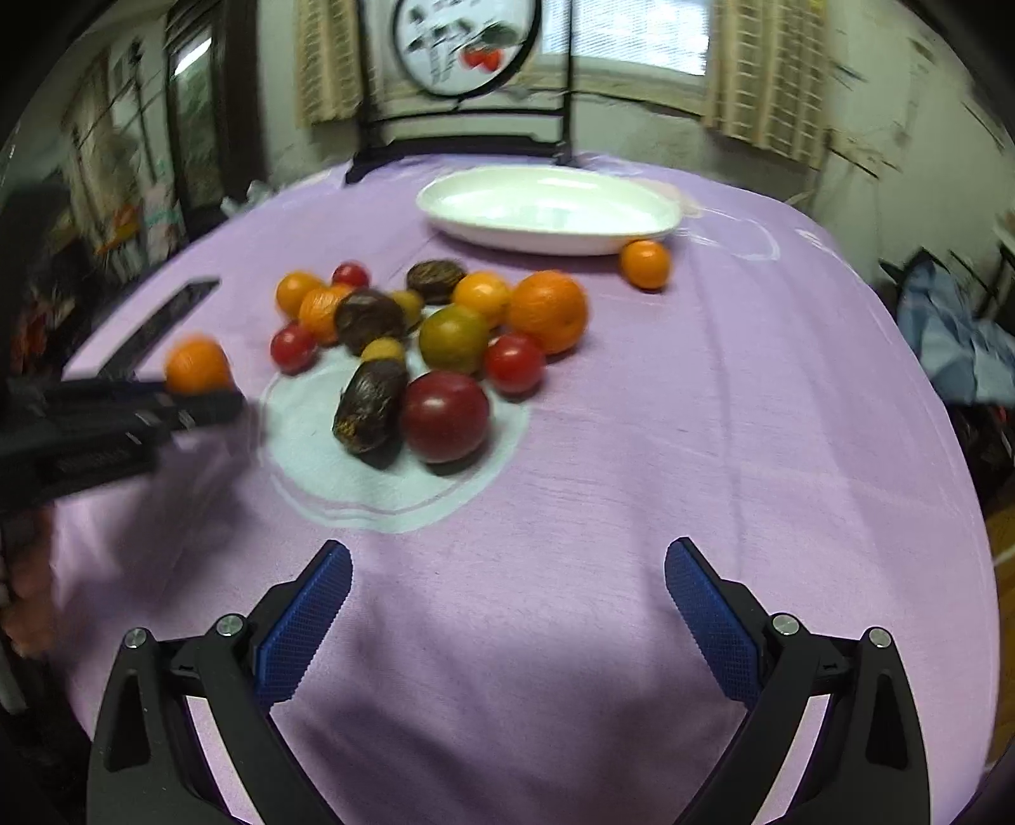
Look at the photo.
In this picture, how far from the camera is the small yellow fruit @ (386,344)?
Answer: 19.0cm
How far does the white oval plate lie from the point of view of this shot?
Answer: 36.0cm
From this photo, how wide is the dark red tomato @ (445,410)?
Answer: 3.5cm
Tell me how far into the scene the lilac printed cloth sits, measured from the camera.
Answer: 11.5cm
